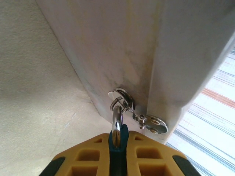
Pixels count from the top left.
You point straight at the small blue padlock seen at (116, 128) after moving 0.0 cm to the left and 1.6 cm up.
